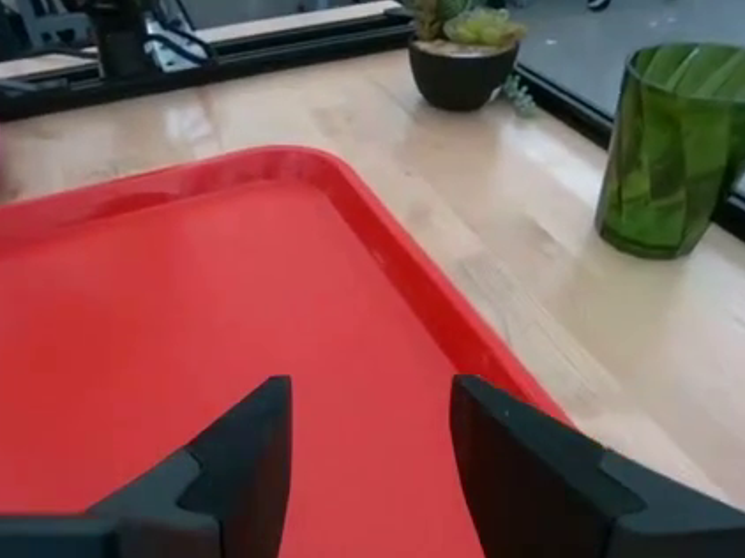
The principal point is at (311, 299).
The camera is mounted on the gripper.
Please determine the vector pointing from the gripper's fingertips to the green cup, with components in meters along the camera axes (x right, y down, z forward).
0.207, -0.087, 0.229

